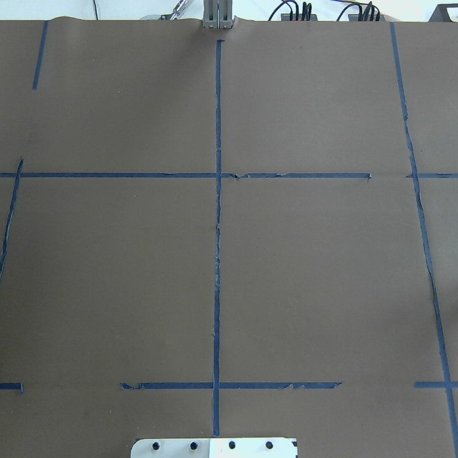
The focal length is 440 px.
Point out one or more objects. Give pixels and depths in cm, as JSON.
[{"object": "aluminium frame post", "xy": [217, 14], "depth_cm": 98.9}]
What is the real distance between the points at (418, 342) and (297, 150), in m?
0.438
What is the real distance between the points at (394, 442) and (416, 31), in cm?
88.5
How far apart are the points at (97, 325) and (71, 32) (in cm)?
68.0
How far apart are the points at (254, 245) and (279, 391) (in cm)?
26.7
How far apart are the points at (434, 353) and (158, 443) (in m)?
0.501
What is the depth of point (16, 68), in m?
0.988
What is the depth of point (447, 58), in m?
1.013
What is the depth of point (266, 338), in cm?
78.8
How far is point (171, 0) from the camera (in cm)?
119.8
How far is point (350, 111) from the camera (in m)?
0.956
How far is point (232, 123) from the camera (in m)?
0.944
